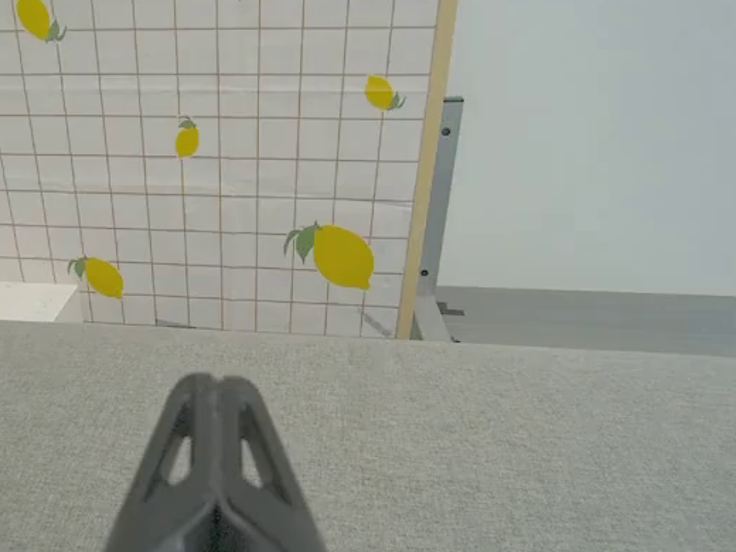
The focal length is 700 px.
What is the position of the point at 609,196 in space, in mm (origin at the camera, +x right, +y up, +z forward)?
(336, 111, 1127)

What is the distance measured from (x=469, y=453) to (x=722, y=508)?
10.6cm

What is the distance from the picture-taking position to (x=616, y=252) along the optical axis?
116.5 cm

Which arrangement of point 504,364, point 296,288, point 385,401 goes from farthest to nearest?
point 296,288
point 504,364
point 385,401

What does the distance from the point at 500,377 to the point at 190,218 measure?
592 mm

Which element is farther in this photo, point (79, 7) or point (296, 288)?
point (296, 288)

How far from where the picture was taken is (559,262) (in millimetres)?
1170

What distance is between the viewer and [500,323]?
119.0 cm

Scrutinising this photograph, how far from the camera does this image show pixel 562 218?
3.737 ft

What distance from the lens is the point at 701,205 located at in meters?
1.140

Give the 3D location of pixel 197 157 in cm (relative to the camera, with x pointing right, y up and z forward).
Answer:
(-21.4, 15.2, 88.0)

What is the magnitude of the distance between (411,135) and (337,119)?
0.292 feet

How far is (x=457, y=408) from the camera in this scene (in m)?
0.389

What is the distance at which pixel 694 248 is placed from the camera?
117.0 cm

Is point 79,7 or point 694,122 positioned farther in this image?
point 694,122

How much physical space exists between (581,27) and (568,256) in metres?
0.329

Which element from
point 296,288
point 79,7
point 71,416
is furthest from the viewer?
point 296,288

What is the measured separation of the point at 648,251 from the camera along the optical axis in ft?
3.834

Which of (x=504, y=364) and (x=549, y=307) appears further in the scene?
(x=549, y=307)

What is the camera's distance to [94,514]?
0.899 ft

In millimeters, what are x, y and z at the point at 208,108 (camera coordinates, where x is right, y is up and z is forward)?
(-193, 207, 855)

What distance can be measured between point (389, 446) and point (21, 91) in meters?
0.729

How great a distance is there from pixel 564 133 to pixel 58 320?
74.8 cm
